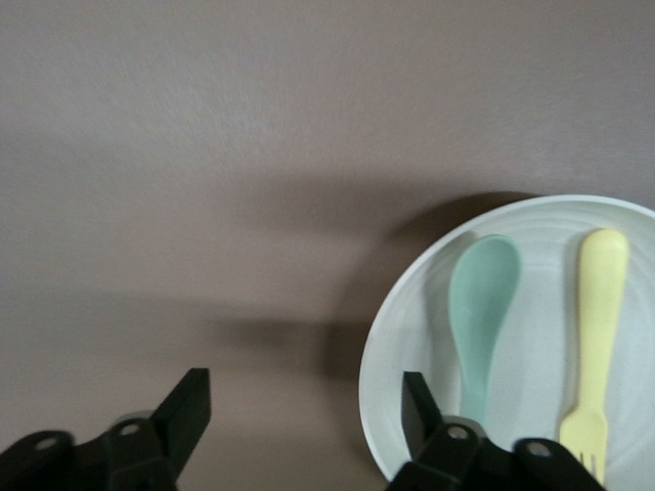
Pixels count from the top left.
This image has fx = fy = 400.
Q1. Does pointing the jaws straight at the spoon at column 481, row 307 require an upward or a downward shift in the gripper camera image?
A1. It's up.

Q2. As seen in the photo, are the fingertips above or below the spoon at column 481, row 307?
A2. The fingertips appear below the spoon at column 481, row 307 in the photo.

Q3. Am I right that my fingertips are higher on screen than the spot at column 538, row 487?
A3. Yes.

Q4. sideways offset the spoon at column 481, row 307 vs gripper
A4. Roughly 9.1 cm to the right for the spoon at column 481, row 307.

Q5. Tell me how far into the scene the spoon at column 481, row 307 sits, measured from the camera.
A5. 21.2 cm, roughly.

